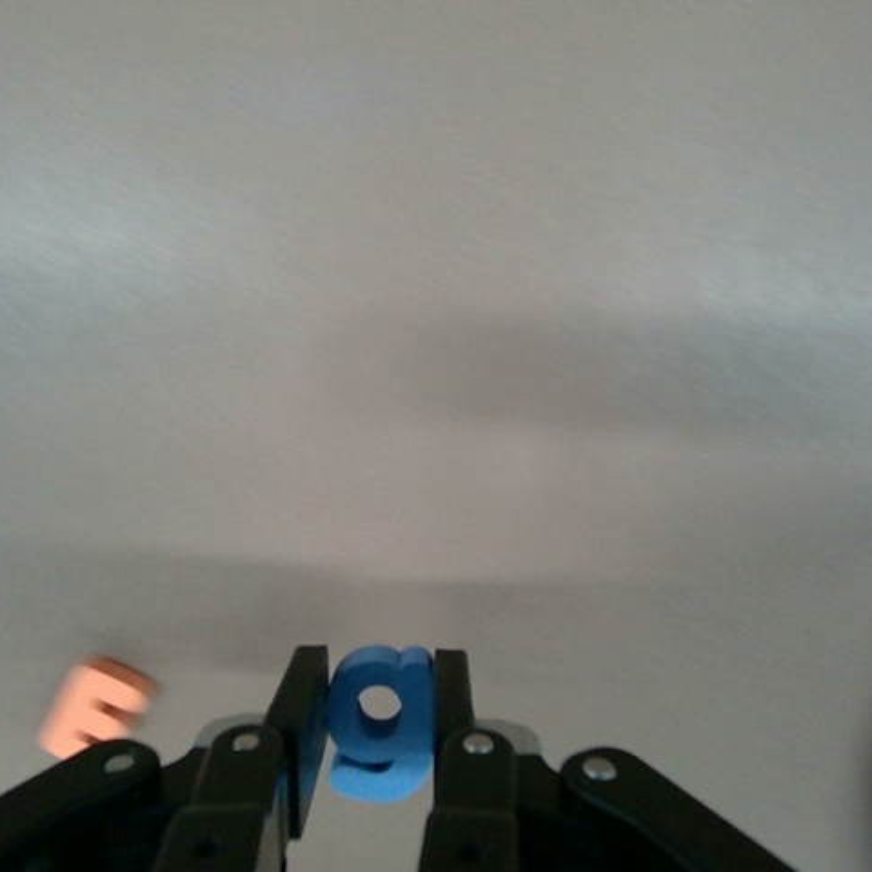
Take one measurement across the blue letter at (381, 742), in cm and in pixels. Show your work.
Real size ≈ 3.2 cm
Opposite edges: (381, 645), (381, 802)
Size in pixels = 802 - 645 = 157 px
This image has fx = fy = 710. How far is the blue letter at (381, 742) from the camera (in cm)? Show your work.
Depth = focal length × real size / size in pixels = 710 × 3.2 / 157 = 14.5 cm
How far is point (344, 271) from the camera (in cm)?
19.5
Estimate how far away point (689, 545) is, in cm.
21.3
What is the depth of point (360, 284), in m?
0.196
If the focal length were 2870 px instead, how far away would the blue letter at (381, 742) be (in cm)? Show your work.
Depth = focal length × real size / size in pixels = 2870 × 3.2 / 157 = 58.5 cm
